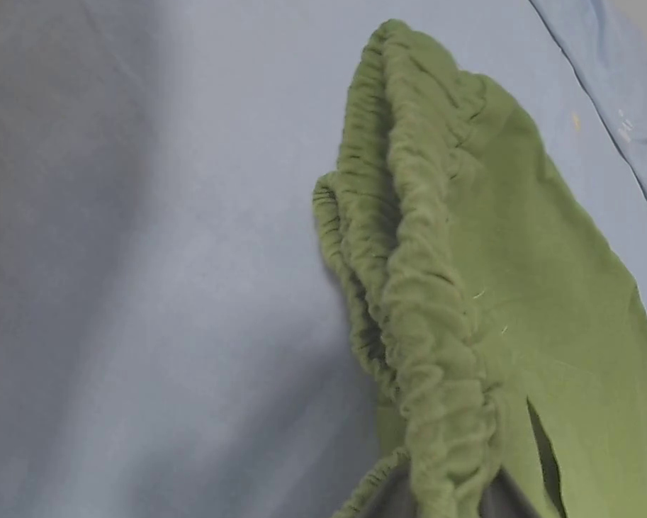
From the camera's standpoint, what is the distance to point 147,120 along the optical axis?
0.102 metres

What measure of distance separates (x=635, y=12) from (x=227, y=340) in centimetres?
158.8

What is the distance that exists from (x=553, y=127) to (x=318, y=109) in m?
0.227

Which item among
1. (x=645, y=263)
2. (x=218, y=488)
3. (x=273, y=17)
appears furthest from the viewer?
(x=645, y=263)

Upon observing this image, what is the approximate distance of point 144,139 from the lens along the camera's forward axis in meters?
0.101

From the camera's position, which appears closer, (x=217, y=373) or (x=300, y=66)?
(x=217, y=373)

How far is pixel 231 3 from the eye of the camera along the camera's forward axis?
12.3cm

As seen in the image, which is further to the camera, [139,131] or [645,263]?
[645,263]

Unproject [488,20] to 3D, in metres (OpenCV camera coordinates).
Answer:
(0.113, -0.187, 0.233)

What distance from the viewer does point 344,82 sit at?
142 mm

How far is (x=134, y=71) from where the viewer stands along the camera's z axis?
0.335 ft

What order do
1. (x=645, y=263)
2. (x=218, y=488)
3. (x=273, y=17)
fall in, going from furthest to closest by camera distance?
(x=645, y=263), (x=273, y=17), (x=218, y=488)

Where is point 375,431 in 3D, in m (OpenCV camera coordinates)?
(0.015, 0.057, 0.114)

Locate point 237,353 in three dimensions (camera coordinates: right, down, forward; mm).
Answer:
(-24, 25, 101)

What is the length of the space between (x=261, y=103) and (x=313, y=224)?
0.044 meters

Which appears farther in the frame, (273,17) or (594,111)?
(594,111)

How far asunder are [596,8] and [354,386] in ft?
1.774

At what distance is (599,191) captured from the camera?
0.940ft

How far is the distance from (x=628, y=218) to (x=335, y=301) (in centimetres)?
41.9

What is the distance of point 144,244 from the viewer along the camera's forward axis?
0.096 metres

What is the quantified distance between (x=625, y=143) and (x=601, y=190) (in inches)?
6.48

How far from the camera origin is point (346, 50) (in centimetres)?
14.7

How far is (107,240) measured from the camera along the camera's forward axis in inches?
3.59
